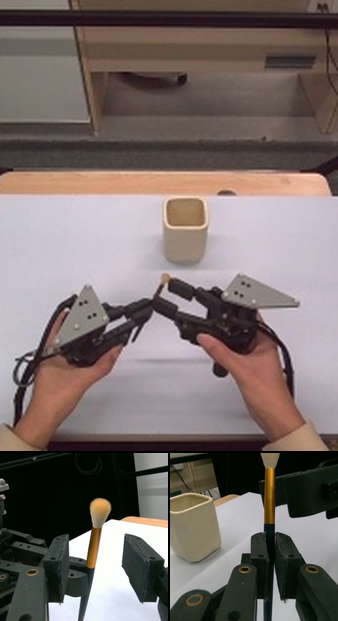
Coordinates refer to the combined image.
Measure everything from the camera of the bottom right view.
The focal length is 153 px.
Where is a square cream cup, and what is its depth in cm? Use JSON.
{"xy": [189, 526], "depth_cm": 24.4}
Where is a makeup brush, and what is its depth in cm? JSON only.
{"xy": [269, 498], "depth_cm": 9.1}
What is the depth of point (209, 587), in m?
0.244
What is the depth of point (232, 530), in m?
0.387
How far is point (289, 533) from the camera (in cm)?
36.1
